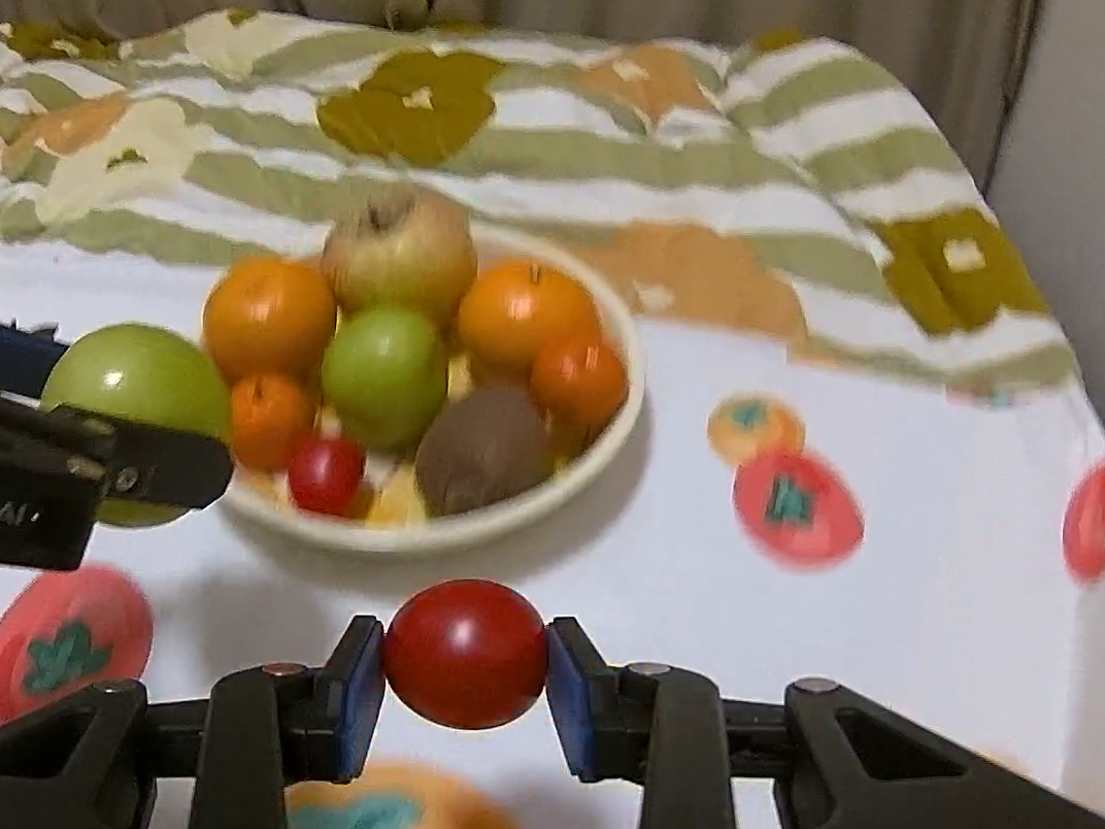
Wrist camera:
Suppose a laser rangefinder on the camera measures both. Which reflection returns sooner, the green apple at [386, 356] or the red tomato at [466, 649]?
the red tomato
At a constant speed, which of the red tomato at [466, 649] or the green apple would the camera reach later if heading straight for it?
the green apple
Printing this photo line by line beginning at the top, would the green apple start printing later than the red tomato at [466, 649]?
no
